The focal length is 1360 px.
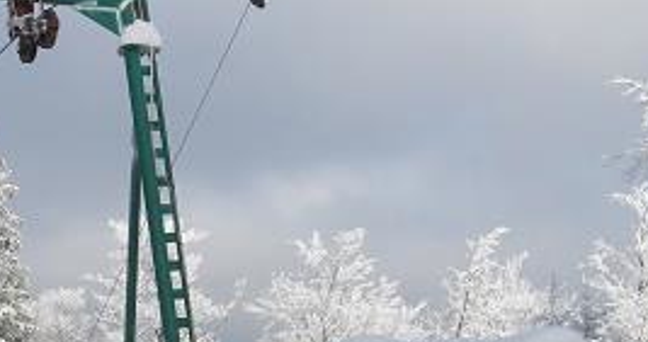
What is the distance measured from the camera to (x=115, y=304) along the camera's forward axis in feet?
116

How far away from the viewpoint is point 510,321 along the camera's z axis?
37.2 metres

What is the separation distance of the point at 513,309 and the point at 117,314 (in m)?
10.6

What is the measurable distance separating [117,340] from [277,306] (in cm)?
437

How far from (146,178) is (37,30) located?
78.2 inches

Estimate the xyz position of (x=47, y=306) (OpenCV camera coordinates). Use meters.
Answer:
(-7.51, 3.69, 36.73)

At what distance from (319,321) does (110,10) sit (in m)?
19.8

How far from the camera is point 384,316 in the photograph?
1358 inches

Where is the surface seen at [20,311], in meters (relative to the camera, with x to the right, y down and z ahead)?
(-6.96, 3.23, 31.03)

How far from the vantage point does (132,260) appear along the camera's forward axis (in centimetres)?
1418

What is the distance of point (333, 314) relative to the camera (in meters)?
33.8

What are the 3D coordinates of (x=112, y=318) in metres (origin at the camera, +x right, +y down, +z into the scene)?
(-5.54, 3.88, 35.56)

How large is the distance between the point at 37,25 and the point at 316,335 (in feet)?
67.0

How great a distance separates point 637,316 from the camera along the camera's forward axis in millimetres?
30316

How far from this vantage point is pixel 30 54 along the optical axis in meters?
14.5

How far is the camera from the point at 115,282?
35636 millimetres

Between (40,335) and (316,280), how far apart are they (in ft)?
26.3

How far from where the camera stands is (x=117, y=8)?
1495 centimetres
